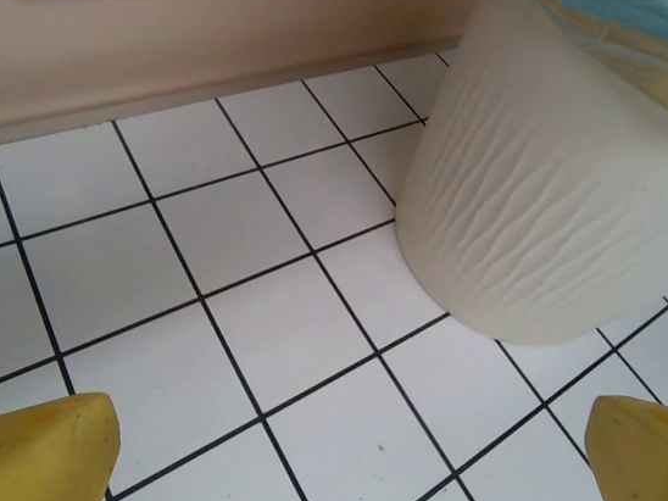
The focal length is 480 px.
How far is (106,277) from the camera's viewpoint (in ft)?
1.182

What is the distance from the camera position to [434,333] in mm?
395

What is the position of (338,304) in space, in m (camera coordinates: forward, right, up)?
(0.390, 0.004, -0.043)

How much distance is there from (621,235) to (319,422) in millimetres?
225

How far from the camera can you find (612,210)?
25.2 centimetres

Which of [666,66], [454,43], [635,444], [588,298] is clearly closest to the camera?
[635,444]

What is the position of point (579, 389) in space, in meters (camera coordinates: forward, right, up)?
(0.395, 0.204, -0.115)

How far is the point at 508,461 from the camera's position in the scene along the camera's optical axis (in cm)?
35.1

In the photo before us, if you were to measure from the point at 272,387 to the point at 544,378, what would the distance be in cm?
22.3

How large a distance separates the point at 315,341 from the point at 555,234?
186 mm

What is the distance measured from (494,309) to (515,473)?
0.119 meters

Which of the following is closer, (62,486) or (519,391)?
(62,486)

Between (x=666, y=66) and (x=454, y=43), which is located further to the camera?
(x=454, y=43)

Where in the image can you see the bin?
(543, 204)

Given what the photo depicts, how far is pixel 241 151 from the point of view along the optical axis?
45.4 cm

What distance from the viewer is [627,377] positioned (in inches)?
16.21

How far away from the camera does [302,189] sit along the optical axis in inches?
17.52

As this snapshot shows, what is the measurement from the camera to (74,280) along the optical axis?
1.160 feet
